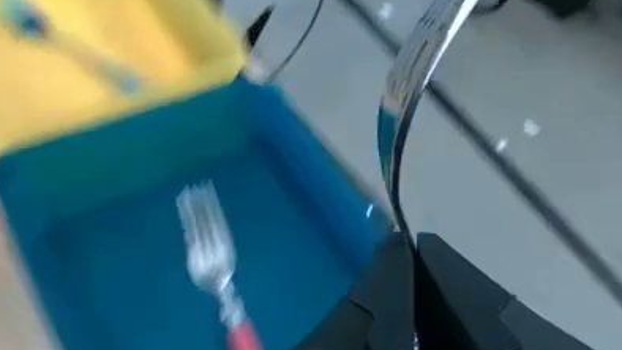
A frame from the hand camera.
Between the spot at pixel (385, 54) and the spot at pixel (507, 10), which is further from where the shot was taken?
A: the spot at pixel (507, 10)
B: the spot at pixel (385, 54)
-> A
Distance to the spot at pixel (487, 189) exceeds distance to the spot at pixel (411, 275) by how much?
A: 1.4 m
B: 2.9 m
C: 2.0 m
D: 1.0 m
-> A
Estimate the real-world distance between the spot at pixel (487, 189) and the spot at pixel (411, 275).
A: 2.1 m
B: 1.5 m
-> B
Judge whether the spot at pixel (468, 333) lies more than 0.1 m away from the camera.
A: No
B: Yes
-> A
